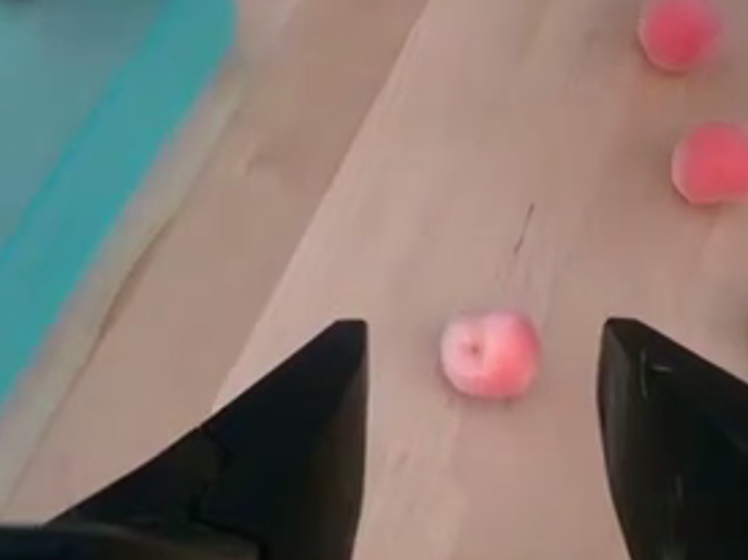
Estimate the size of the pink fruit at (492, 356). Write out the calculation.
Real size ≈ 3.3 cm
Opposite edges: (439, 356), (537, 356)
Size in the image = 537 − 439 = 98 px
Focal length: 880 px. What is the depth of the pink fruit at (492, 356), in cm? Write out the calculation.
Depth = focal length × real size ÷ size in the image = 880 × 3.3 ÷ 98 = 29.6 cm
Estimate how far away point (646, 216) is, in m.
0.340
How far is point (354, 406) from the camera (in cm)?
9.1
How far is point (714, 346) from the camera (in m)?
0.322
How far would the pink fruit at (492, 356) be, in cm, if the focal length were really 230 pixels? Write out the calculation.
Depth = focal length × real size ÷ size in the image = 230 × 3.3 ÷ 98 = 7.7 cm
